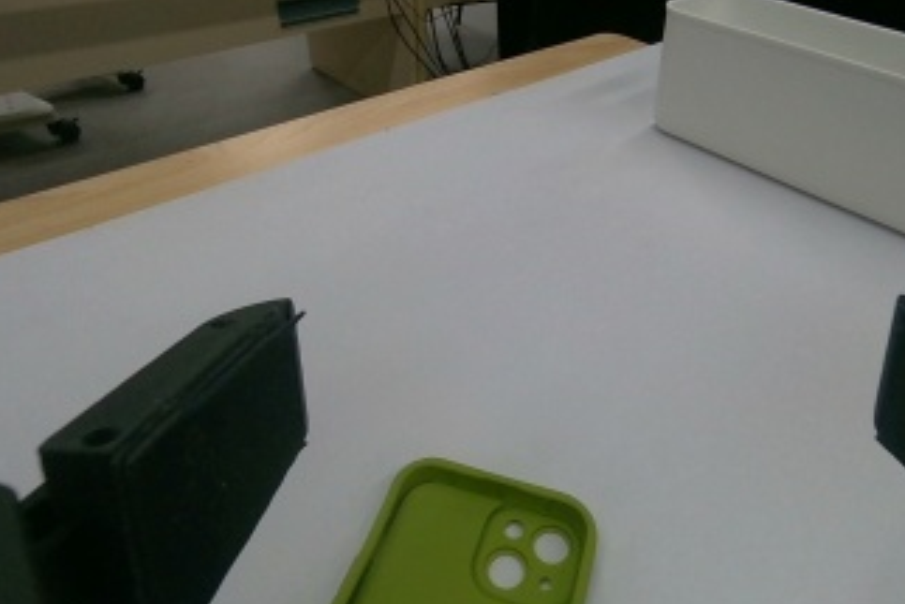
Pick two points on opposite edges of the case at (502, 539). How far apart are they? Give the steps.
Physical size ≈ 7.7 cm
Endpoints: (369, 539), (594, 539)
Apparent size = 594 − 369 = 225 px
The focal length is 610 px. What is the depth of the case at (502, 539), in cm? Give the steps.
Depth = focal length × physical size / apparent size = 610 × 7.7 / 225 = 20.9 cm
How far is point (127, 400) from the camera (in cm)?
6.1
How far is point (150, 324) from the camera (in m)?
0.29
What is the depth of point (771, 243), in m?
0.38
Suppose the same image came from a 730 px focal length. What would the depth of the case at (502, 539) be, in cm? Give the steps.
Depth = focal length × physical size / apparent size = 730 × 7.7 / 225 = 25.0 cm
